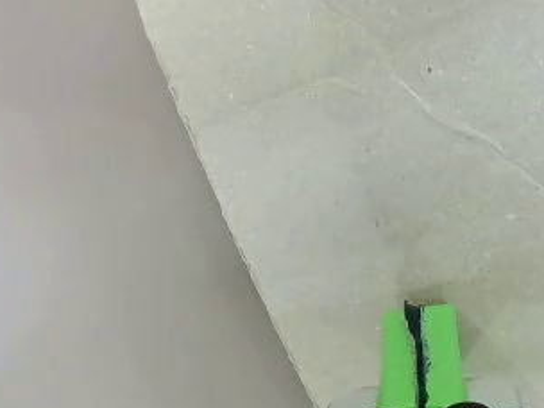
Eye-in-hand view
Q1. Estimate the camera's range to the spot at pixel column 111, row 306. (Unit: cm) Number only.
A1. 27.2

Q2. If I drew a straight line from the spot at pixel column 532, row 183 to the spot at pixel column 120, row 122, how long would it be? (Unit: cm) Number only.
A2. 16.8

Q3. how far away is the spot at pixel column 224, row 147 from the camera in this shot
(Unit: cm) Number only.
A3. 17.1

Q4. Estimate the camera's range to the spot at pixel column 532, row 183. (Unit: cm) Number only.
A4. 13.2

Q5. Work out how far the spot at pixel column 63, row 303 is from the camera's viewpoint. (Unit: cm) Number only.
A5. 27.8

Q6. Which lies at a shorter distance from the camera: the spot at pixel column 120, row 122 or the spot at pixel column 364, row 215?
A6. spot at pixel column 364, row 215

